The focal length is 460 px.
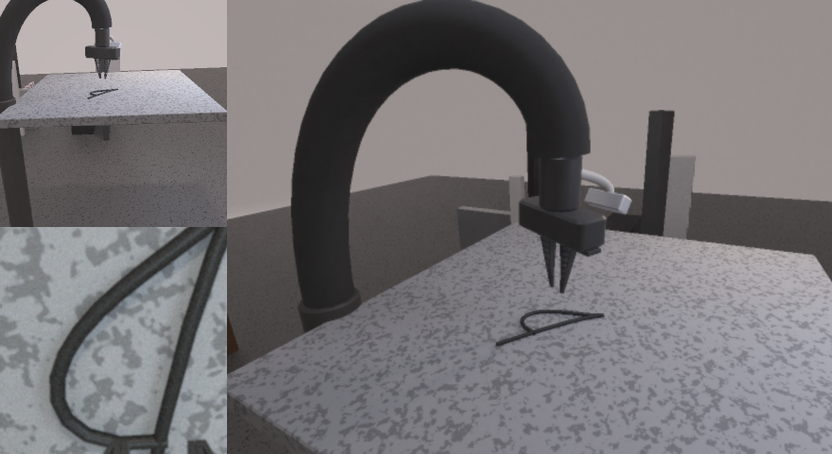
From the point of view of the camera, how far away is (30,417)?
0.20 metres

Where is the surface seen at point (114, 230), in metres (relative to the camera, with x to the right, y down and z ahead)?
(0.000, -0.038, 0.163)

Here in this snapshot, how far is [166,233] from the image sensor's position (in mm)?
160

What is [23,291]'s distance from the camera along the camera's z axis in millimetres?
178

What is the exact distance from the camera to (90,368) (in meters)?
0.19

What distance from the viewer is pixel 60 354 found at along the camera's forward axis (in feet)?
0.59

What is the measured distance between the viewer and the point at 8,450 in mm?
214

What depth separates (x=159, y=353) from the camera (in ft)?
0.60

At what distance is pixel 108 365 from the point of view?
0.614 ft

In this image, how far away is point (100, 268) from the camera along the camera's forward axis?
169 mm
